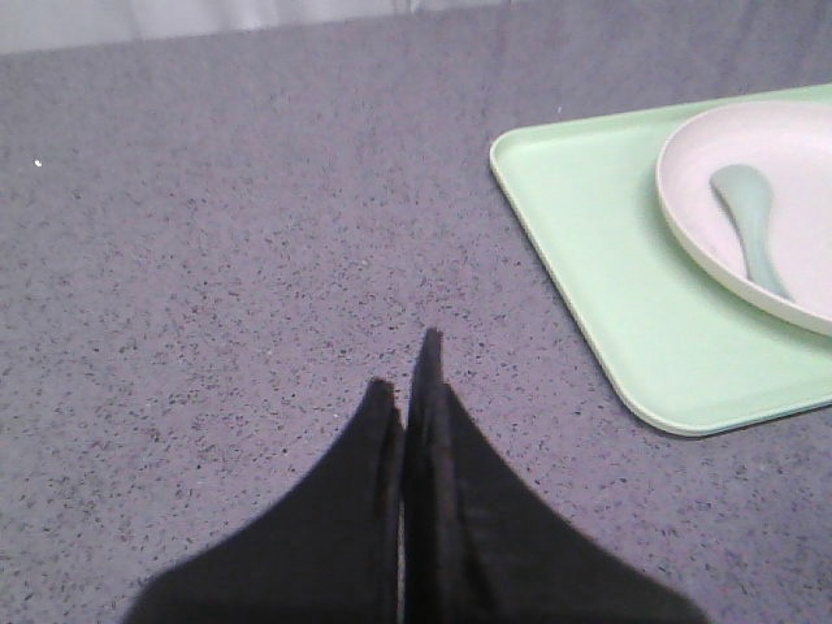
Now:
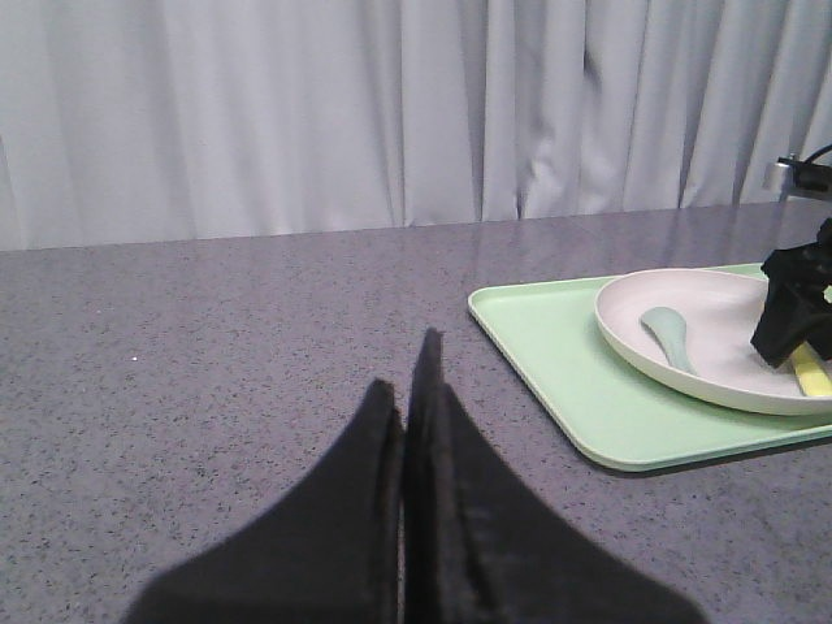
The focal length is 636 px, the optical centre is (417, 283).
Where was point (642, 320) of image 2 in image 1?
[715, 184]
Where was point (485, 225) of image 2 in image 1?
[514, 9]
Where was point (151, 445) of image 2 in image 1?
[92, 392]
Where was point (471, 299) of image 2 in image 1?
[493, 150]
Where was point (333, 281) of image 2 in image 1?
[317, 113]
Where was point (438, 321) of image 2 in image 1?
[451, 182]
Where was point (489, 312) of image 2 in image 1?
[516, 170]
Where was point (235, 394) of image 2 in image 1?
[196, 308]
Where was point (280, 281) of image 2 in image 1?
[249, 113]
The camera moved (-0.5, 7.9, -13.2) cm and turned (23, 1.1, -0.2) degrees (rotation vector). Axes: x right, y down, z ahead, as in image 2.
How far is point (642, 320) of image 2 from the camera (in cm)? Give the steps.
Same point in image 1: (715, 184)
Lens distortion: small
Without the rotation = (715, 184) rotated by (-23, -1.1, 0.2) degrees = (706, 444)
Disparity in y = 444 − 320 = 124 px
Pixels from centre = 444 − 283 = 161 px
Depth = (focal length × move down − pixels from centre × move ahead) ÷ disparity = (636 × 7.9 − 161 × (-13.2)) ÷ 124 = (5024.4 − (-2125.2)) ÷ 124 = 7149.6 ÷ 124 = 57.7 cm
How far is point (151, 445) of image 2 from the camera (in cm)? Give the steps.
Same point in image 1: (92, 392)
Lens distortion: small
Without the rotation = (92, 392) rotated by (-23, -1.1, 0.2) degrees = (18, 693)
Disparity in y = 693 − 445 = 248 px
Pixels from centre = 693 − 283 = 410 px
Depth = (focal length × move down − pixels from centre × move ahead) ÷ disparity = (636 × 7.9 − 410 × (-13.2)) ÷ 248 = (5024.4 − (-5412)) ÷ 248 = 10436.4 ÷ 248 = 42.1 cm
